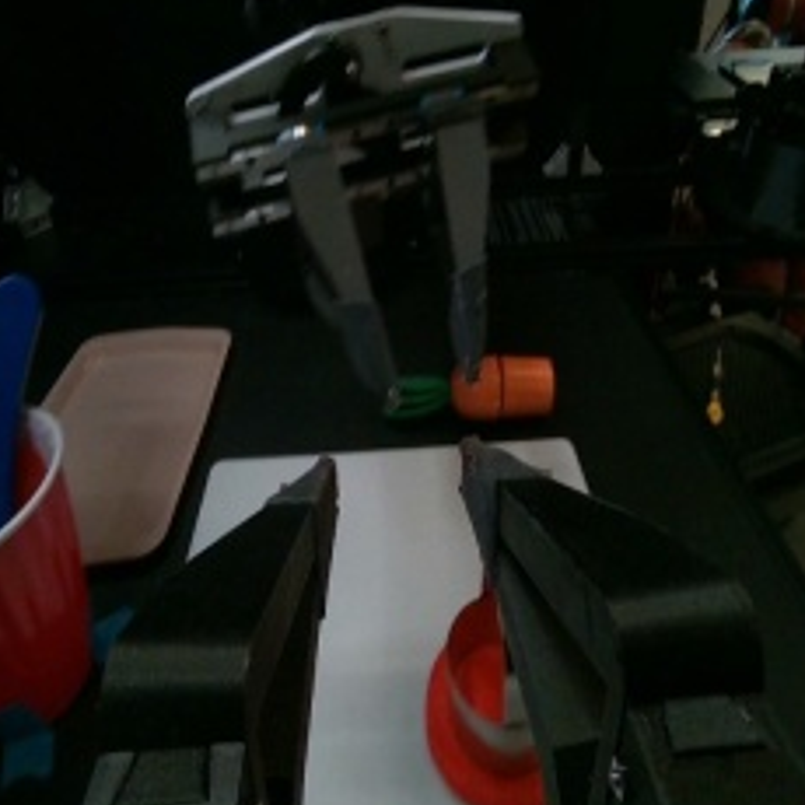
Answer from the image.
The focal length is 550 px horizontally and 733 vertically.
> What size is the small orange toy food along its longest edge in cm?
7.4 cm
